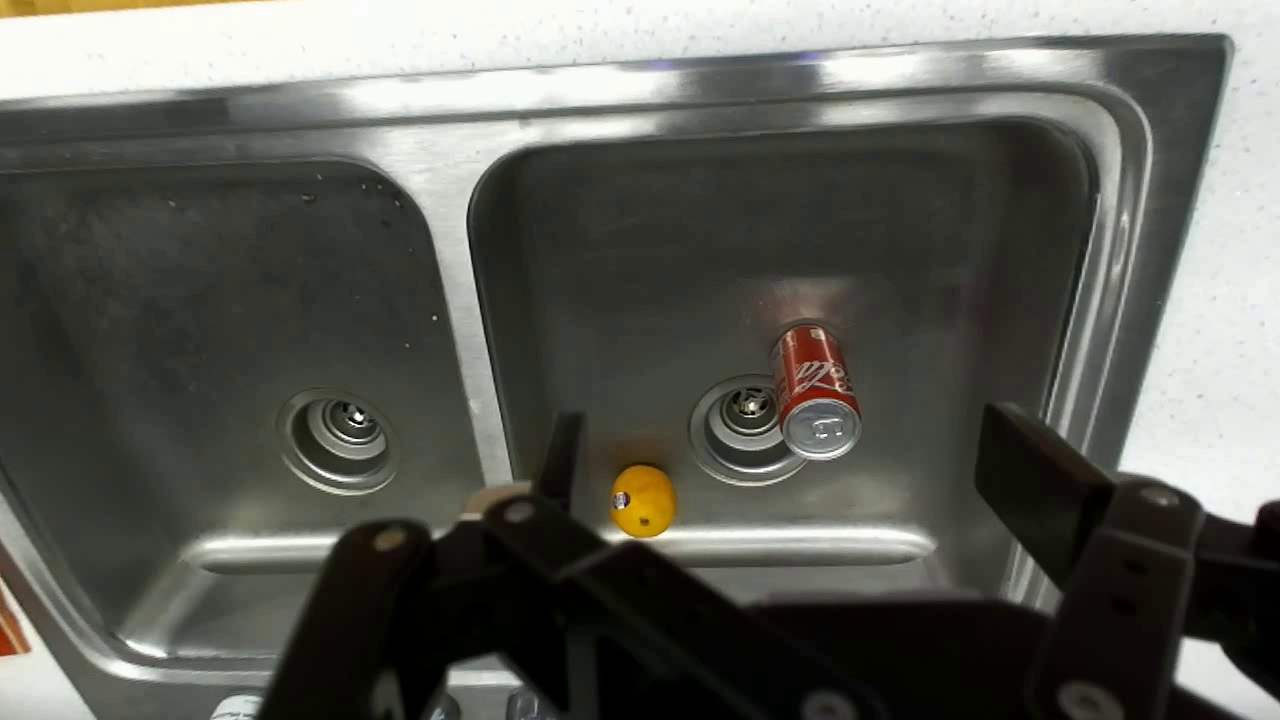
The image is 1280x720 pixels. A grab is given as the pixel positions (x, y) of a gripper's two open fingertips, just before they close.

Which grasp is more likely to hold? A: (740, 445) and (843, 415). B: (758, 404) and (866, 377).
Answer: B

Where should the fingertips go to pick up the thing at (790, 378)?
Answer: [[764, 417], [867, 392]]

